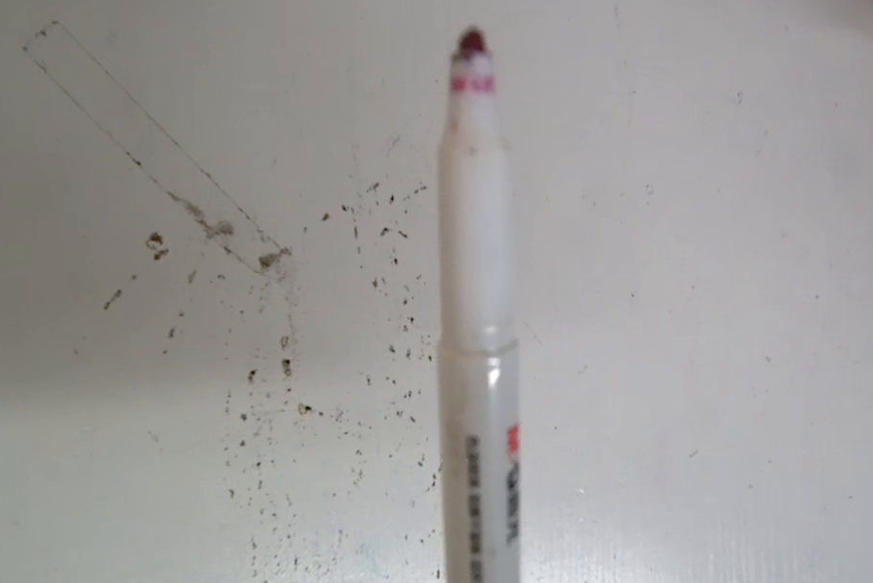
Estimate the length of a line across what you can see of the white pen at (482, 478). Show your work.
Actual size ≈ 1.0 cm
Edges: (442, 480), (517, 478)
Size in pixels = √((517 - 442)² + (480 - 478)²) = 75 px
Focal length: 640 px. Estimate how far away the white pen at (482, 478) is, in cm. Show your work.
Depth = focal length · actual size / size in pixels = 640 · 1.0 / 75 = 8.5 cm
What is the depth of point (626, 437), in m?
0.241
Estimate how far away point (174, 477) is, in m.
0.193
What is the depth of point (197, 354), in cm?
19.3
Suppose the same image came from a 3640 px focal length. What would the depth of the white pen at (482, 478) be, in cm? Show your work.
Depth = focal length · actual size / size in pixels = 3640 · 1.0 / 75 = 48.5 cm
